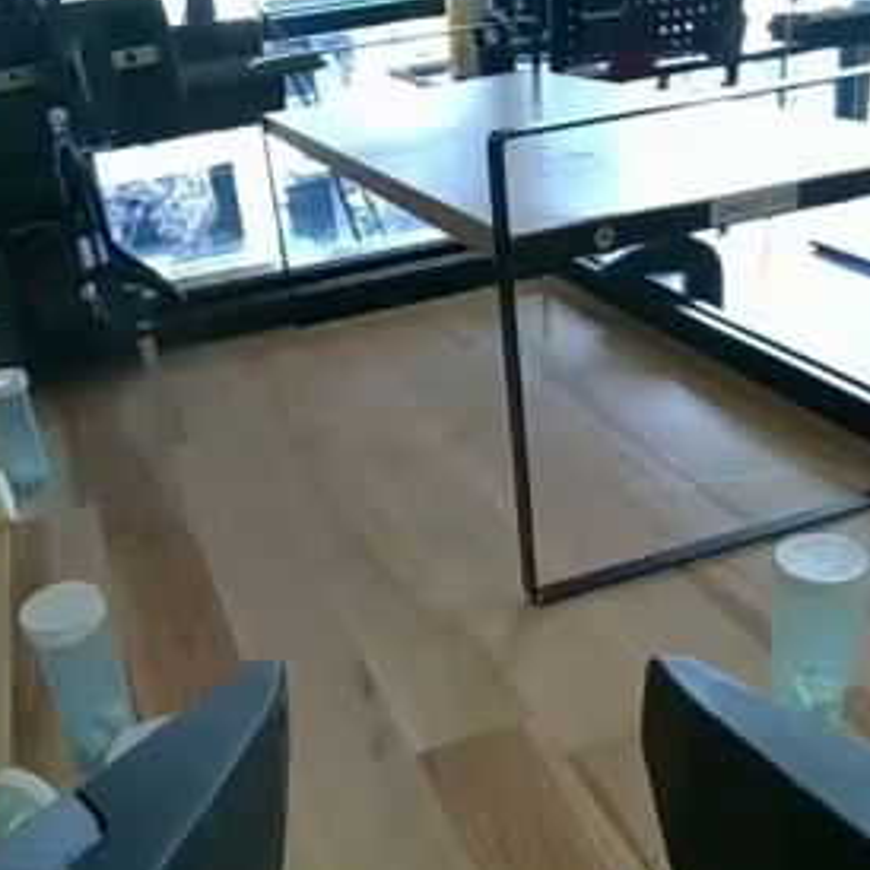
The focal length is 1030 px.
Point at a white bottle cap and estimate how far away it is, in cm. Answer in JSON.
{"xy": [65, 611], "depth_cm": 33.2}
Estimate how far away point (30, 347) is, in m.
0.704
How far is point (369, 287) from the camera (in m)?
0.762
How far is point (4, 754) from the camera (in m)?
0.368
